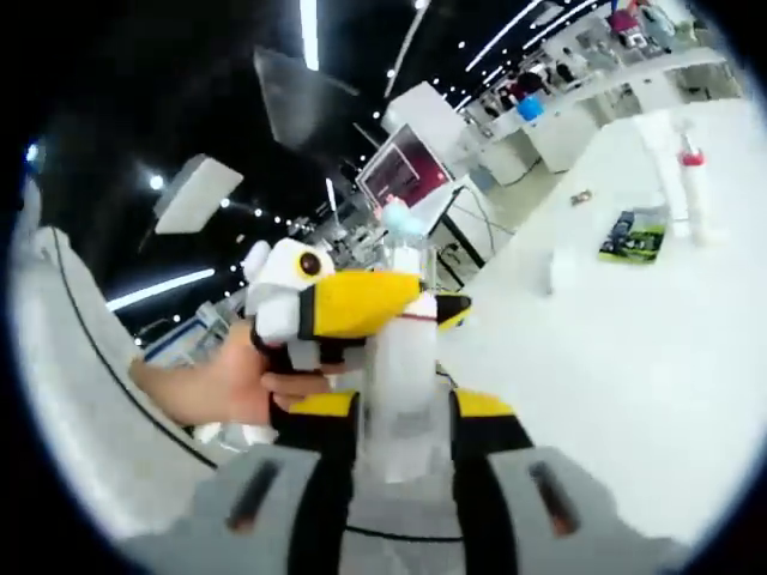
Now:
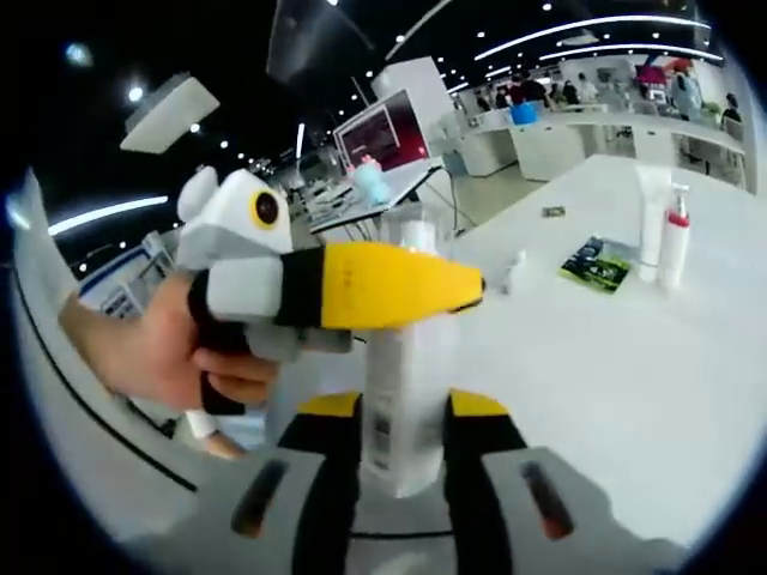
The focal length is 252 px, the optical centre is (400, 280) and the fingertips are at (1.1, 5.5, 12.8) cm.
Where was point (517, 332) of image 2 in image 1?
[566, 327]
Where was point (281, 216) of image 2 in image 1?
[323, 267]
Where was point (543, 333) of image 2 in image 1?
[592, 322]
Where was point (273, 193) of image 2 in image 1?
[313, 251]
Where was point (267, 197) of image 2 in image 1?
[309, 255]
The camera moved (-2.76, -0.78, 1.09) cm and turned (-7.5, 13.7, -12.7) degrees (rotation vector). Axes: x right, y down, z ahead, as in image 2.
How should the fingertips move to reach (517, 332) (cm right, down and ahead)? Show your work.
In image 1: (566, 327)
Lens distortion: too large to triangulate
Depth by eye ≈ 33.0 cm
Right of the camera ≈ 16.7 cm
Down from the camera ≈ 7.5 cm
Offset = (right, down, depth) - fingertips = (16.7, 7.5, 33.0) - (1.1, 5.5, 12.8) = (15.6, 2.0, 20.2) cm
Between the fingers? no
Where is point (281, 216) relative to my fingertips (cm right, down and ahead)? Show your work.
In image 1: (323, 267)
Lens distortion: too large to triangulate
Depth by eye ≈ 15.1 cm
Right of the camera ≈ -8.0 cm
Down from the camera ≈ -4.3 cm
Offset = (right, down, depth) - fingertips = (-8.0, -4.3, 15.1) - (1.1, 5.5, 12.8) = (-9.1, -9.8, 2.3) cm
Between the fingers? no
